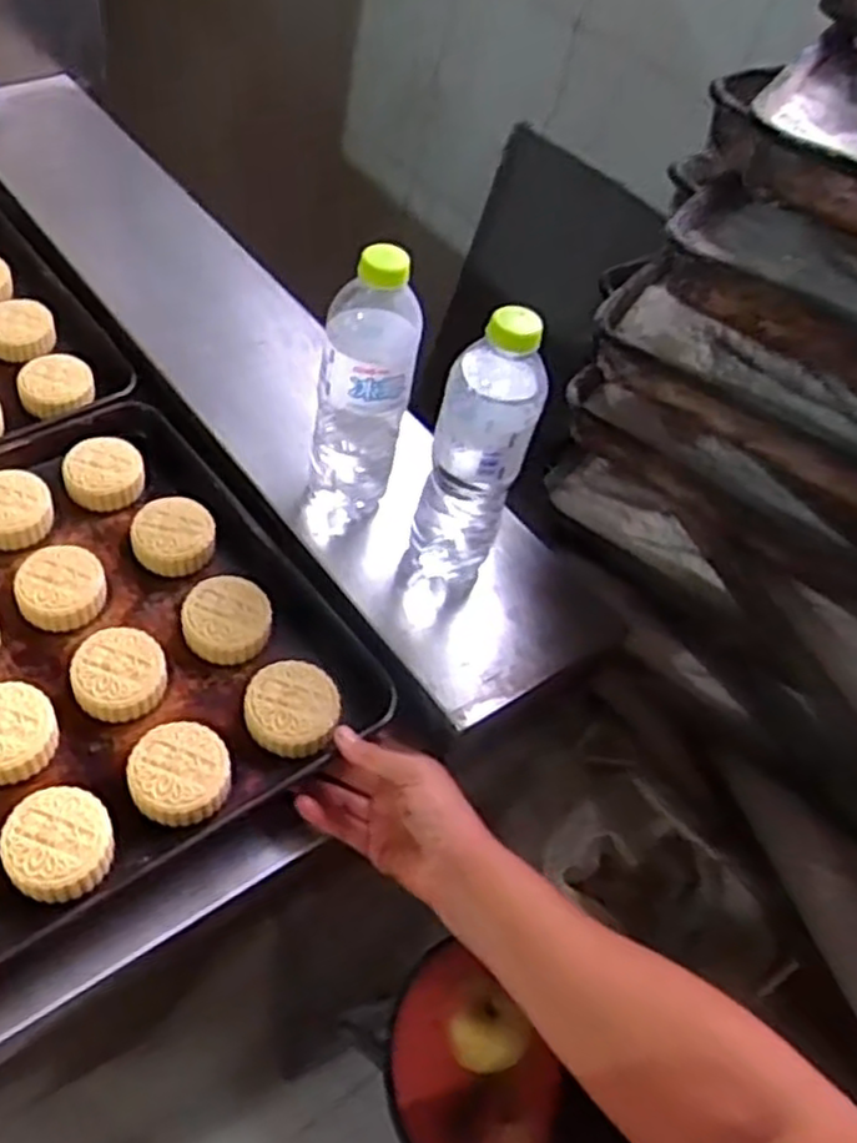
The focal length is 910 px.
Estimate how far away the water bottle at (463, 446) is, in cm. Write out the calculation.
Edges: (523, 306), (418, 625)
True size: about 23.5 cm
Size in pixels = sqrt((523 - 418)^2 + (625 - 306)^2) = 336 px
Depth = focal length * true size / size in pixels = 910 * 23.5 / 336 = 63.6 cm
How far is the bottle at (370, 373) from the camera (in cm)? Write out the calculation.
Edges: (382, 241), (340, 537)
True size: about 22.0 cm
Size in pixels = sqrt((382 - 340)^2 + (537 - 241)^2) = 299 px
Depth = focal length * true size / size in pixels = 910 * 22.0 / 299 = 67.0 cm
